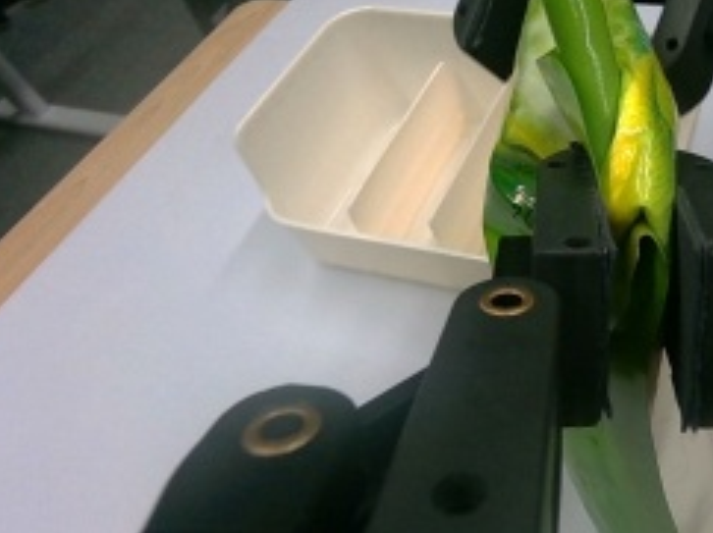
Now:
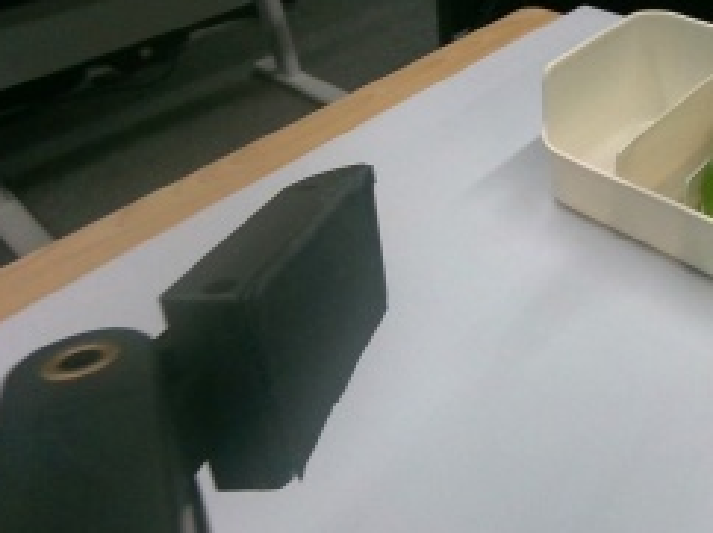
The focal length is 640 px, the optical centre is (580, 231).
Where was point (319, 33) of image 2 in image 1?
[56, 51]
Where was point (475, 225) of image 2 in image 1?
[236, 318]
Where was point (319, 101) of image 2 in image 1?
[86, 135]
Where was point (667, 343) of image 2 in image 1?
hidden
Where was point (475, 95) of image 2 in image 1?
[204, 144]
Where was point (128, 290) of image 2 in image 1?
out of view
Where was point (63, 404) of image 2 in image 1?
on the gripper
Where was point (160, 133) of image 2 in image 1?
out of view
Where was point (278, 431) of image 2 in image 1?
on the gripper
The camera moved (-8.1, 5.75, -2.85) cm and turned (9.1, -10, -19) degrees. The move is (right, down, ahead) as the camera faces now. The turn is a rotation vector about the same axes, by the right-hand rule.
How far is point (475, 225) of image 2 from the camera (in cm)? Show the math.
Match in image 1: (236, 318)
Lens distortion: small
Without the rotation = (236, 318) rotated by (-9.1, 10, 19) degrees = (337, 318)
Shift in x = 337 − 475 = -138 px
Pixels from centre = 337 − 580 = -243 px
Depth = (focal length × move right − pixels from centre × move ahead) ÷ shift = (640 × (-8.1) − (-243) × (-2.85)) ÷ (-138) = (-5184 − 692.55) ÷ (-138) = -5876.55 ÷ (-138) = 42.6 cm
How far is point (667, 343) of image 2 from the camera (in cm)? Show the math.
Match in image 1: hidden, so can't triangulate
Depth ≈ 34.7 cm
